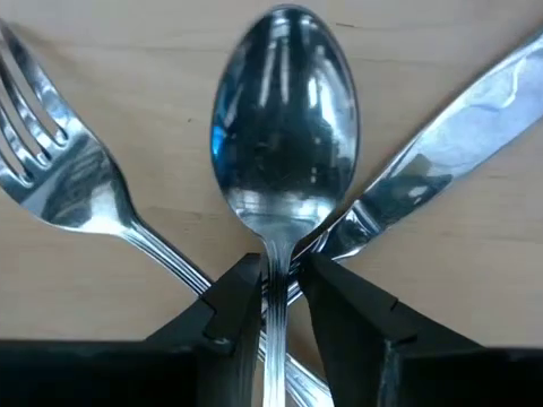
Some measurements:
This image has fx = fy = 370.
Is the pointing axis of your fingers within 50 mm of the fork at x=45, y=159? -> no
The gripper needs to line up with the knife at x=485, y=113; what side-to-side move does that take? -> Lining my fingers up with the knife at x=485, y=113 takes a sideways move of 1.8 in right.
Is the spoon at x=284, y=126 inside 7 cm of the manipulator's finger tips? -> yes
